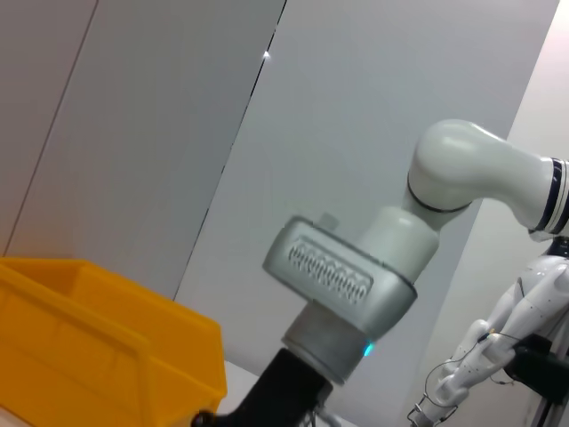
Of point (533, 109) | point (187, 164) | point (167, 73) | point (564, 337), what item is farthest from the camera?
point (533, 109)

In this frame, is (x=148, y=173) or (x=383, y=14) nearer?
(x=148, y=173)

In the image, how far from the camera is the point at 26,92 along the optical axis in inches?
18.57

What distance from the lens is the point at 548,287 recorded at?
1.726 metres

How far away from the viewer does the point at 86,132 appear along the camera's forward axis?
22.05 inches

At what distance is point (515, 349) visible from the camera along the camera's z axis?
1808 mm

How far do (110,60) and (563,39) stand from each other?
7.299ft

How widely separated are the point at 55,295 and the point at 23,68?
19.4 centimetres

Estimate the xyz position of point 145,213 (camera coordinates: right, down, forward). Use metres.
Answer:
(-0.177, -0.003, 0.722)

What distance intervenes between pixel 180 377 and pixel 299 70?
0.536 metres

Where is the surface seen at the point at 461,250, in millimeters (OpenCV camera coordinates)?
(269, 50, 801)

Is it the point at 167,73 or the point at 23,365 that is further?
the point at 167,73

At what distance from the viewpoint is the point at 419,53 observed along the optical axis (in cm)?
83.4

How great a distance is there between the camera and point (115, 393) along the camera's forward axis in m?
0.442

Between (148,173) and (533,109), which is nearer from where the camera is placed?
(148,173)

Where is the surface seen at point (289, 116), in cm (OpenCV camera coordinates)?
(1.8, -16.3, 88.1)

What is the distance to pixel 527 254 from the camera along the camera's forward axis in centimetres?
224.7

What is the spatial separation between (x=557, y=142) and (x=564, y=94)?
0.199 metres

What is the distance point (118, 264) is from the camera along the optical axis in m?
0.705

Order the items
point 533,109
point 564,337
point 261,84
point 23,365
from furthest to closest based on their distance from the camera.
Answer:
point 533,109
point 564,337
point 261,84
point 23,365

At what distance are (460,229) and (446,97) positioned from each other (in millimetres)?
201

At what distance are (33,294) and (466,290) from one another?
2098mm

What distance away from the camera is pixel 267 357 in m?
0.858
